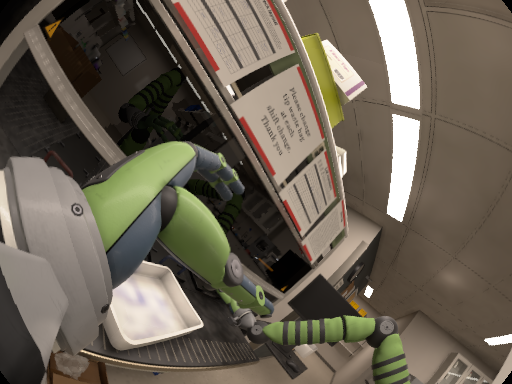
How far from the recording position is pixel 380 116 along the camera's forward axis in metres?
1.088

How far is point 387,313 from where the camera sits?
377.6cm

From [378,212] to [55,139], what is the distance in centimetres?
256.8

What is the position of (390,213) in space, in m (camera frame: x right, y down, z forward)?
(1.452, 0.232, 1.663)

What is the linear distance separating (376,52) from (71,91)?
137.2 centimetres

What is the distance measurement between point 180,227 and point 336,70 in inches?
30.71

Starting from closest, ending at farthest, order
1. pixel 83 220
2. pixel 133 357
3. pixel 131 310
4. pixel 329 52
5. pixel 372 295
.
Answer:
pixel 83 220
pixel 133 357
pixel 131 310
pixel 329 52
pixel 372 295

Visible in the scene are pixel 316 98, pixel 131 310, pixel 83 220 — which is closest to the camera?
pixel 83 220

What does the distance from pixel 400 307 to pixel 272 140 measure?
4798mm

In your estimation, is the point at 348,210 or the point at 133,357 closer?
the point at 133,357

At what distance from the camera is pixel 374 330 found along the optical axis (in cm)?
34.1

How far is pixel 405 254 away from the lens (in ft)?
5.860

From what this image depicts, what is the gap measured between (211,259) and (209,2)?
1.433ft

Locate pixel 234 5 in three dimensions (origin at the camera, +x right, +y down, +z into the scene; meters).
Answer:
(-0.045, -0.390, 0.254)

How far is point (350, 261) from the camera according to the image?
6.158 feet

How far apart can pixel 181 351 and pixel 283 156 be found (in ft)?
1.743

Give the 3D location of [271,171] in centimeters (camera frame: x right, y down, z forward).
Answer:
(3.9, -5.2, 47.5)

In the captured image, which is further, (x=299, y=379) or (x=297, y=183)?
(x=299, y=379)

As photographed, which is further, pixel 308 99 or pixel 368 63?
pixel 368 63

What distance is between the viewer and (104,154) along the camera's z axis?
0.876 feet

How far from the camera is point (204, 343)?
36.1 cm

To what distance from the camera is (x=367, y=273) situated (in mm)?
2871

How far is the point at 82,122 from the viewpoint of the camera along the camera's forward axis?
0.221 meters
